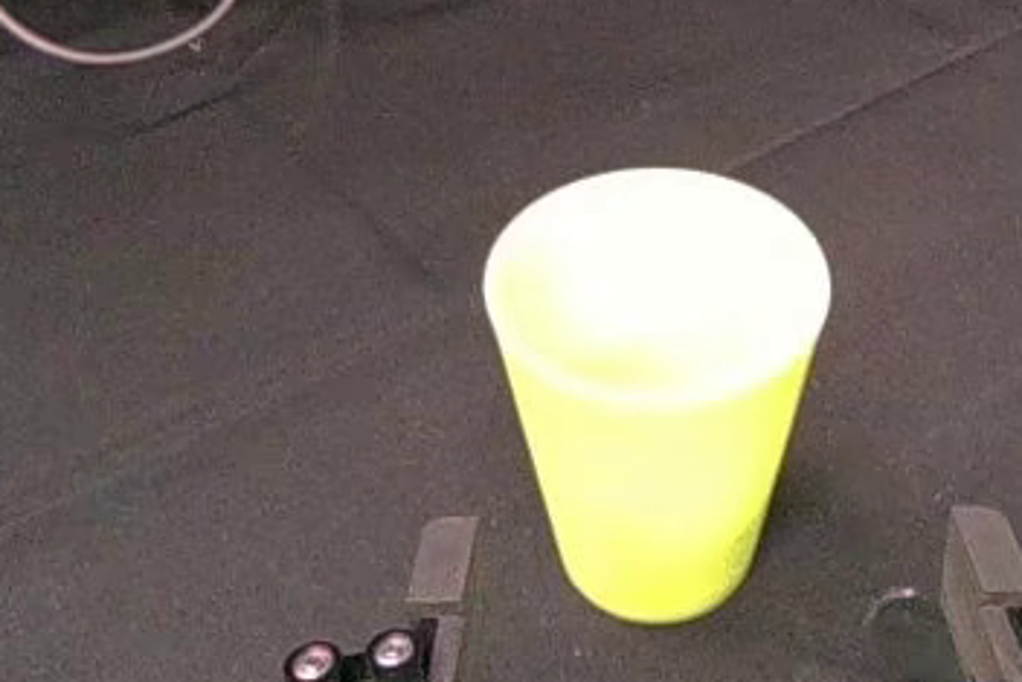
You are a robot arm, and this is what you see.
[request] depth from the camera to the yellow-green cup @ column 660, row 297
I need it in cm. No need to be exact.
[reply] 24 centimeters, roughly.
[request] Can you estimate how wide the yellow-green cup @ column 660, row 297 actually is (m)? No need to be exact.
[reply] Somewhere near 0.06 meters.
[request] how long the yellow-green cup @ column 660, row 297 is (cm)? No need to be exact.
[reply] Best guess, 9 centimeters.
